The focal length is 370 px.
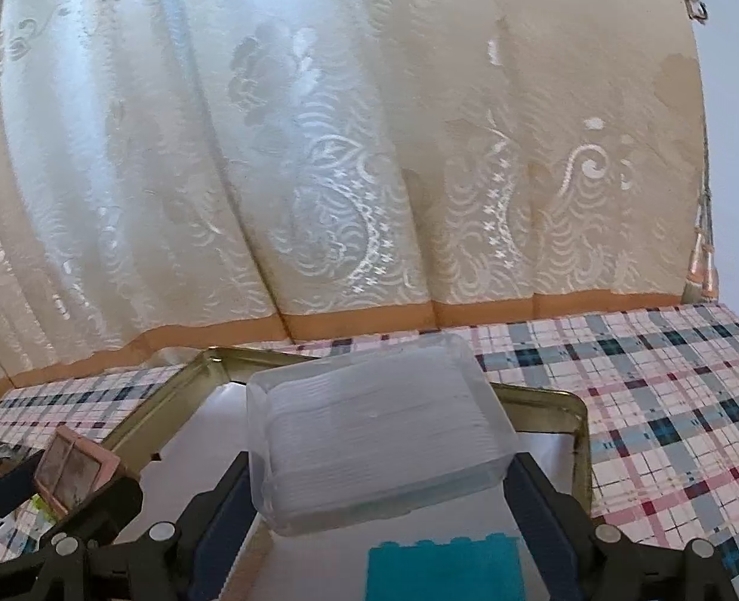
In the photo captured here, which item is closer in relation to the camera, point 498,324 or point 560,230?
point 560,230

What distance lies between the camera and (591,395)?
0.236m

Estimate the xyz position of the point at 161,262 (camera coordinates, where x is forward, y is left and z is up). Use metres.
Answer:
(0.344, 0.219, 0.047)

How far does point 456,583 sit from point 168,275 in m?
0.374

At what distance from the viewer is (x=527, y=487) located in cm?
8.3

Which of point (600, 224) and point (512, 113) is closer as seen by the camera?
point (512, 113)

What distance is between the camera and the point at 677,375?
0.748 ft

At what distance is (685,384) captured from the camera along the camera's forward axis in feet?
0.709

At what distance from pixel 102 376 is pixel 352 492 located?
47.7 centimetres

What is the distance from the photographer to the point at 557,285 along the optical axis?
32.3cm

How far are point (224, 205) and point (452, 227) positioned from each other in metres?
0.202

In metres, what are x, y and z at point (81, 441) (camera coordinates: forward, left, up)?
(0.126, 0.140, -0.060)

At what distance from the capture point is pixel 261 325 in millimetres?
366

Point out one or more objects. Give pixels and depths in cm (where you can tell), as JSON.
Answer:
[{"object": "clear plastic box", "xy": [379, 425]}, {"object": "teal toy brick", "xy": [445, 589], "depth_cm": 10.6}, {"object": "counter", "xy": [707, 413]}]

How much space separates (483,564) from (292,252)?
286mm

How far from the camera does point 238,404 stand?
0.921ft

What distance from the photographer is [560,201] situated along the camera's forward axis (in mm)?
283

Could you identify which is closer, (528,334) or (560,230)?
(560,230)
